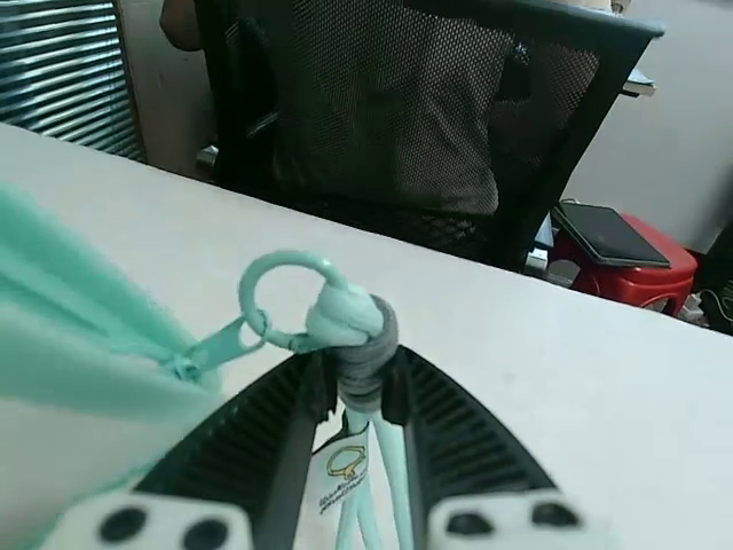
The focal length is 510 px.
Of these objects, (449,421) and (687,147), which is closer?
(449,421)

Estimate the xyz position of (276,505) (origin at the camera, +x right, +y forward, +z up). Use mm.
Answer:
(-17, 88, -39)

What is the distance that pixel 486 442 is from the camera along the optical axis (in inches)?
3.92

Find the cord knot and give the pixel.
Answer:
(349, 324)

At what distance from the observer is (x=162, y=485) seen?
86 millimetres

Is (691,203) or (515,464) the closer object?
(515,464)

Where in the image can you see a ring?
(281,292)

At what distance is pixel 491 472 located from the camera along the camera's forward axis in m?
0.091

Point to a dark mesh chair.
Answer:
[378,103]

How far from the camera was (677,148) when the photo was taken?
79.23 inches

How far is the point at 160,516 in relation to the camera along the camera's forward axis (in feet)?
0.251

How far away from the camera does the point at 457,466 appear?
9.3 cm

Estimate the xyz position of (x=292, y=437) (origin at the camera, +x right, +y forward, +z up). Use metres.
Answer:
(-0.017, 0.103, -0.032)

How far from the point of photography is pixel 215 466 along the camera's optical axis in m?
0.092

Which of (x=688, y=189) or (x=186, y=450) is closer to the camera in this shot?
(x=186, y=450)

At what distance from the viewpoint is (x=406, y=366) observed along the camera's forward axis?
129 millimetres

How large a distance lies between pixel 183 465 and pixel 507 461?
0.058m

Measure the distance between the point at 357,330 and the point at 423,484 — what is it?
0.148ft

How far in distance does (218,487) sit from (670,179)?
236.5 centimetres

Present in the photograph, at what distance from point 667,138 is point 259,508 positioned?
2.289 metres
